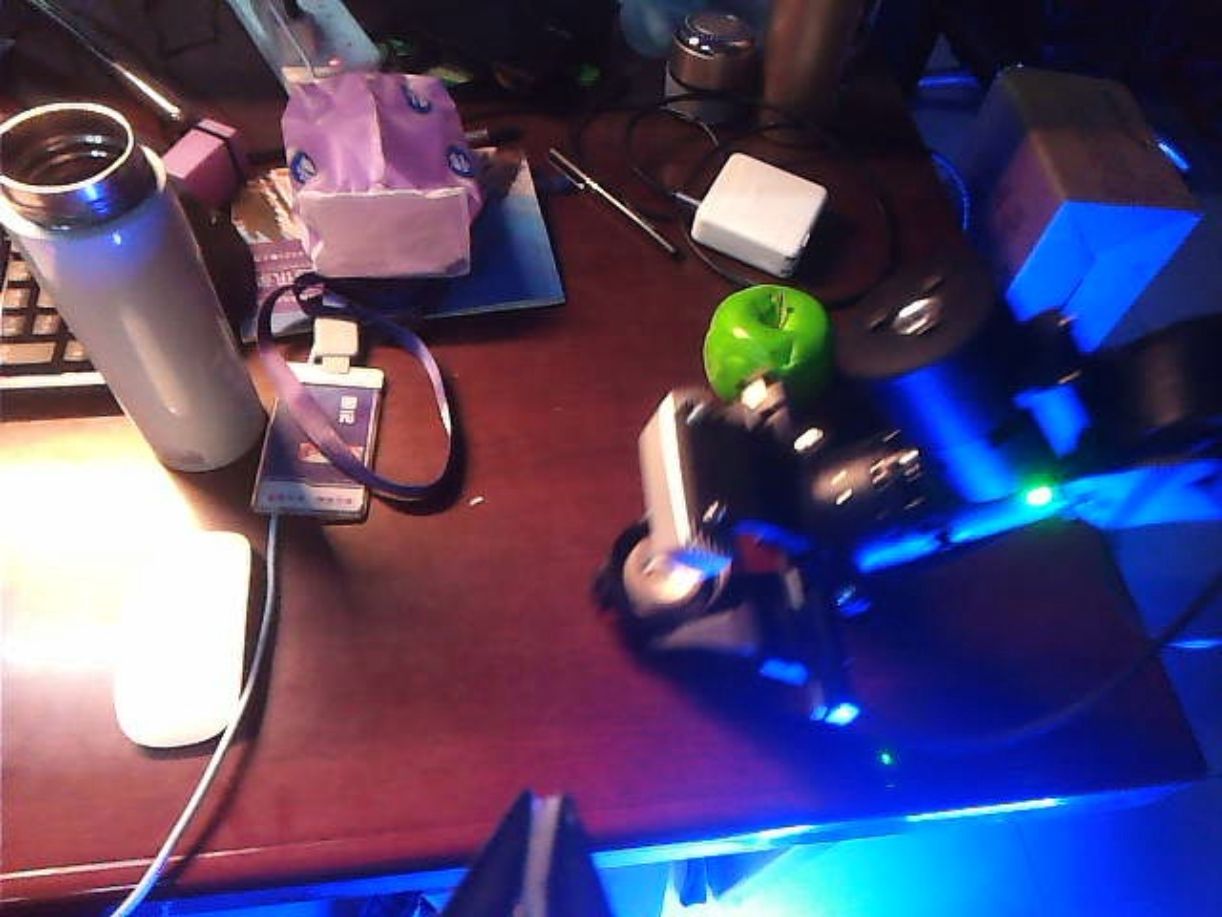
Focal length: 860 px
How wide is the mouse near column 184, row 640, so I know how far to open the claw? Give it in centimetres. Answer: roughly 7.0 centimetres
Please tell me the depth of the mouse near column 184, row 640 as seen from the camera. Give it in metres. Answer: roughly 0.436 metres
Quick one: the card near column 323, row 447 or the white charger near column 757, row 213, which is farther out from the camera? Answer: the white charger
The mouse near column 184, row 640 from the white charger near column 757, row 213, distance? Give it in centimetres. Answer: roughly 45.3 centimetres
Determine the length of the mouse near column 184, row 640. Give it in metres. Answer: roughly 0.113 metres
